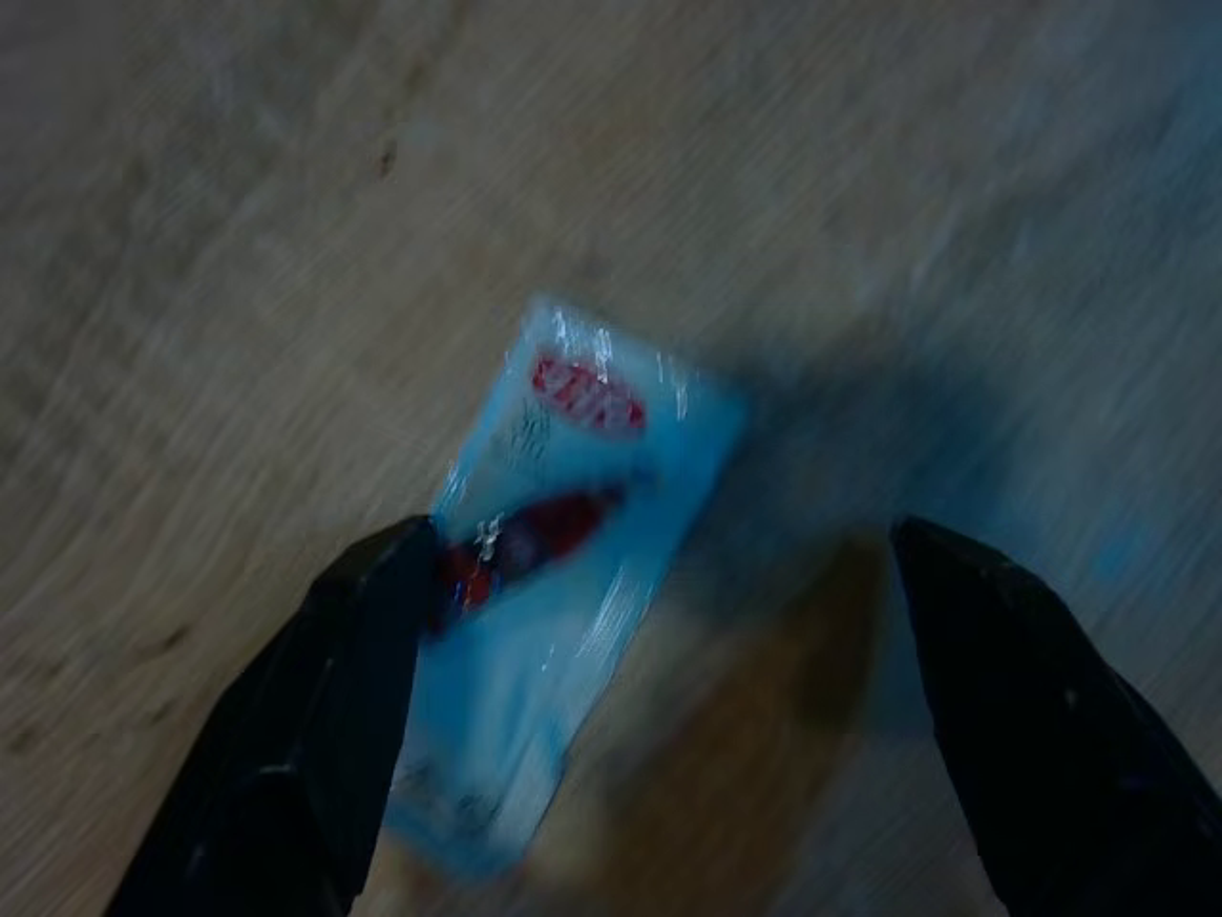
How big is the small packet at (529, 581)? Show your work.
True size: about 7.9 cm
Edge pixels: (403, 835), (647, 346)
Apparent size = sqrt((647 - 403)^2 + (835 - 346)^2) = 546 px
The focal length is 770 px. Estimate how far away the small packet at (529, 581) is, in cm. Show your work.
Depth = focal length * true size / apparent size = 770 * 7.9 / 546 = 11.1 cm
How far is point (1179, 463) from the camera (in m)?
0.110
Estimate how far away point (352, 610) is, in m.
0.095
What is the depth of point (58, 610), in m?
0.117
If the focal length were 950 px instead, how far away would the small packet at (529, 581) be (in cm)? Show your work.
Depth = focal length * true size / apparent size = 950 * 7.9 / 546 = 13.7 cm
